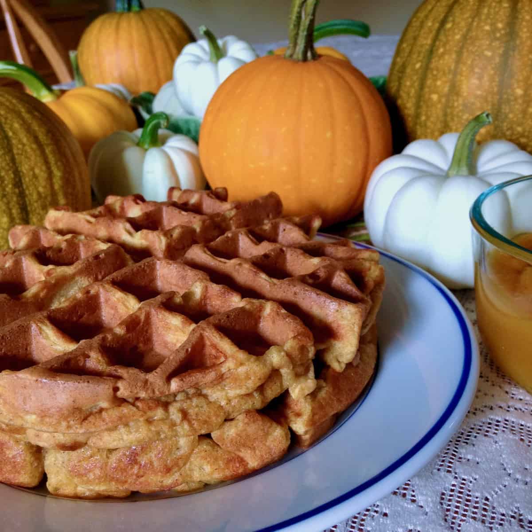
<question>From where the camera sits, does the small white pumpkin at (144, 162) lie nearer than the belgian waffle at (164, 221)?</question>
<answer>no</answer>
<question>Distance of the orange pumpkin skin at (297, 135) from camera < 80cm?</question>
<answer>yes</answer>
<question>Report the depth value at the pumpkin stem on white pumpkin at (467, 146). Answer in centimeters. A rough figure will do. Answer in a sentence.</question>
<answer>The pumpkin stem on white pumpkin at (467, 146) has a depth from the camera of 49cm.</answer>
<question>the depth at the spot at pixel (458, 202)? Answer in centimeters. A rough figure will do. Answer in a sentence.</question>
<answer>The photo places the spot at pixel (458, 202) at a depth of 48cm.</answer>
